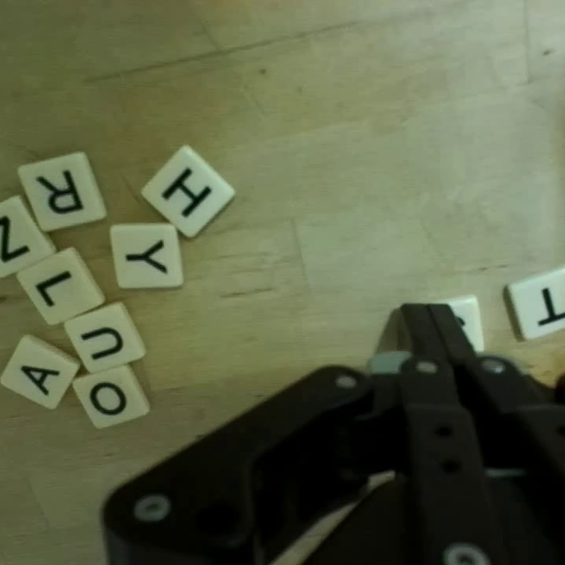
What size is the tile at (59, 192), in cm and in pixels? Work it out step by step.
Real size ≈ 1.9 cm
Edge pixels: (29, 200), (96, 183)
Size in the image = √((96 - 29)² + (200 - 183)²) = 69 px
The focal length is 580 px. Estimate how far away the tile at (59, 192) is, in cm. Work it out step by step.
Depth = focal length · real size / size in the image = 580 · 1.9 / 69 = 16.0 cm
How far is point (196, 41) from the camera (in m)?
0.148
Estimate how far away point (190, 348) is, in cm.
17.8
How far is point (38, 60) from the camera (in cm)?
15.0
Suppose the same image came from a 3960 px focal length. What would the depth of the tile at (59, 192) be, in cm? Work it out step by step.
Depth = focal length · real size / size in the image = 3960 · 1.9 / 69 = 109.0 cm
